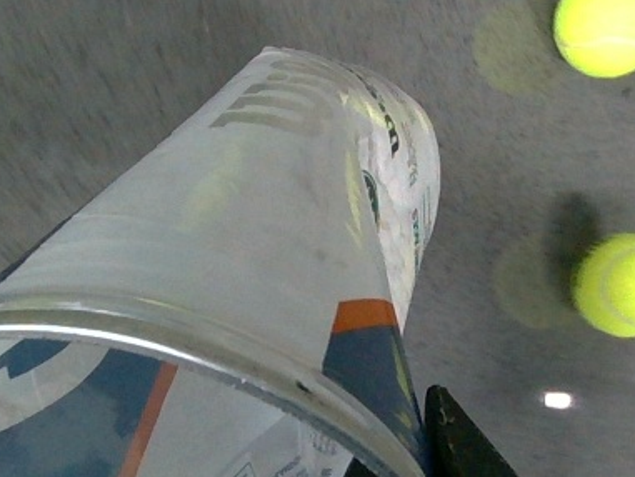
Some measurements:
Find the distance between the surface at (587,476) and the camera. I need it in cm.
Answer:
Estimated at 44.8 cm.
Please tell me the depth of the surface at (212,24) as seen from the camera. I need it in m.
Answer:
0.284 m, roughly.
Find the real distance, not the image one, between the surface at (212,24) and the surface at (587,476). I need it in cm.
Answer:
It comes to 38.3 cm.
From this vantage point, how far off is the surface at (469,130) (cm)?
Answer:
Around 38.1 cm.
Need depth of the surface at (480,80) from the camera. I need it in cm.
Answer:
Looks like 38.9 cm.
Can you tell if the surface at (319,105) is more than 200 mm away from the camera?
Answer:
No
